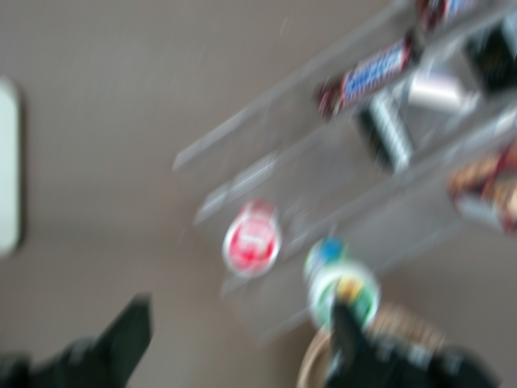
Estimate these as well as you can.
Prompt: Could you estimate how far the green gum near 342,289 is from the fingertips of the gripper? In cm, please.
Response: roughly 12.3 centimeters

